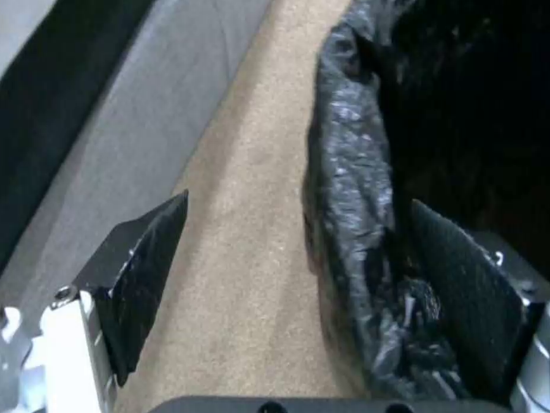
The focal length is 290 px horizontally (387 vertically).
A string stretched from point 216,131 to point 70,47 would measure 10.2 inches.
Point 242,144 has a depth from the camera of 18.5 inches.
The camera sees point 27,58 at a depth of 8.0 inches.
